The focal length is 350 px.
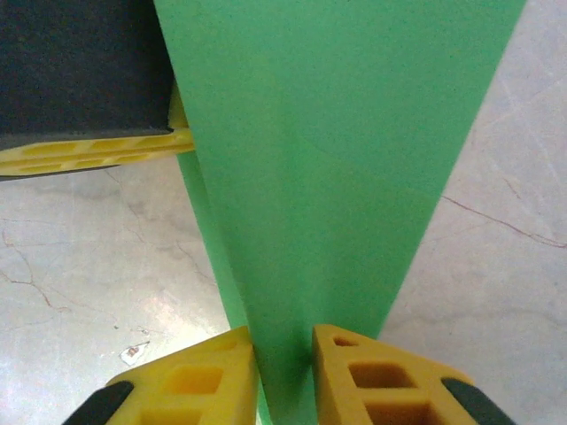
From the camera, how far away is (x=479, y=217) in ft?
0.30

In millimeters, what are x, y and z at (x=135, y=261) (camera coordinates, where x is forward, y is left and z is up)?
(116, 48, -16)

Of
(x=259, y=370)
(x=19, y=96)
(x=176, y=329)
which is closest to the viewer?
(x=19, y=96)

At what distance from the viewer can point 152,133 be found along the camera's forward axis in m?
0.07

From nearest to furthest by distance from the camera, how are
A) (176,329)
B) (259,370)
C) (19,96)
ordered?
(19,96)
(259,370)
(176,329)

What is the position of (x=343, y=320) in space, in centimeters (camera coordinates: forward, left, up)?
(9.5, -1.7, -2.9)

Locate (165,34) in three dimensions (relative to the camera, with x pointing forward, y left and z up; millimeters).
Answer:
(70, 23, 36)

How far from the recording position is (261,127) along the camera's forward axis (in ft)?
0.29

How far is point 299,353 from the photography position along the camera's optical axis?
0.09 m

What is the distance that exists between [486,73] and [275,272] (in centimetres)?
7.9

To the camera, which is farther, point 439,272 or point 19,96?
point 439,272

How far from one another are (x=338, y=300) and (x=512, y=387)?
4.8 cm

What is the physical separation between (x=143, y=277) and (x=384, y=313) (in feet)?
0.25

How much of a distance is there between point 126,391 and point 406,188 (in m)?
0.08

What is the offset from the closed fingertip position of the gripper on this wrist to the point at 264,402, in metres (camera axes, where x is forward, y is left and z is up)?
(0.002, 0.006, -0.017)

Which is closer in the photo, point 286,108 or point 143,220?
point 286,108

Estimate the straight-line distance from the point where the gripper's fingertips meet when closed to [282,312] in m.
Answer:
0.01

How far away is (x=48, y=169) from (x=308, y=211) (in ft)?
0.22

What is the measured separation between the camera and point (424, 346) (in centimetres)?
9.3

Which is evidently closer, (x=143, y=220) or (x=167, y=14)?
(x=167, y=14)

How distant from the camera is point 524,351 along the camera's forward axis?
8.8 centimetres

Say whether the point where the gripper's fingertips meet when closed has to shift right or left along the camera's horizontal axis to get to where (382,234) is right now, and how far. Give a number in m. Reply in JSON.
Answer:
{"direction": "right", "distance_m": 0.026}

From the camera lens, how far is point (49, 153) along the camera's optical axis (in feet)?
0.21

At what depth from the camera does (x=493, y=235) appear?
0.09 m

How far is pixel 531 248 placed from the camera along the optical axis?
89 millimetres

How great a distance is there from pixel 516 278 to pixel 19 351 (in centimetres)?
16.3

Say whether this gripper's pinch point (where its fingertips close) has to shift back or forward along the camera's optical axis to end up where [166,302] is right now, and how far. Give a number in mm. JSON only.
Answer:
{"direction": "forward", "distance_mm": 20}
